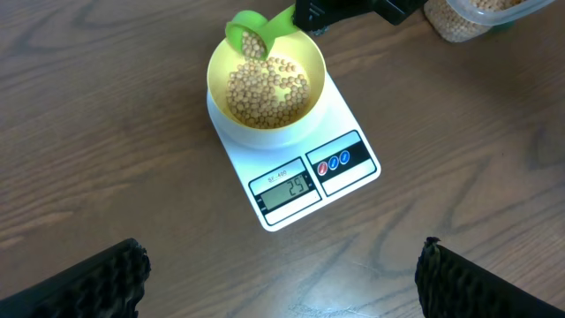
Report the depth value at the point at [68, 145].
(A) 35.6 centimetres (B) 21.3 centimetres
A
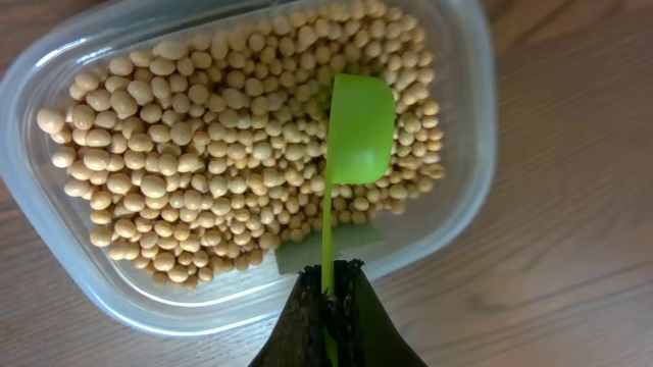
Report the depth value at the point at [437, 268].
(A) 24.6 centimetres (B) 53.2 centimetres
A
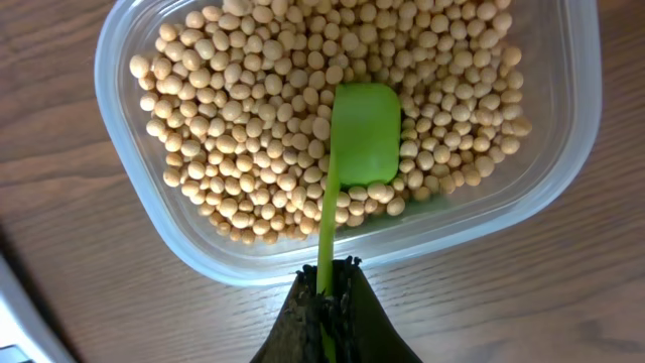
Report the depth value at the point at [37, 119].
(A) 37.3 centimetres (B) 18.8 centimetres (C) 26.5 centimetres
B
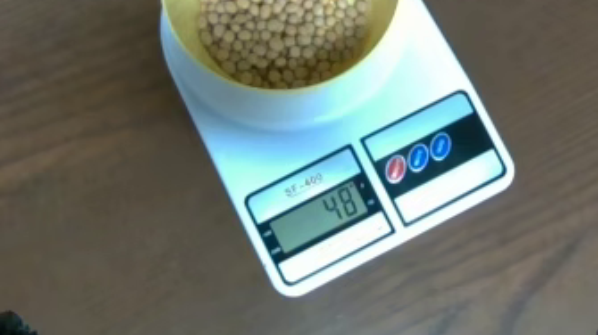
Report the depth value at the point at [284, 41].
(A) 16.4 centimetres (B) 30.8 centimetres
B
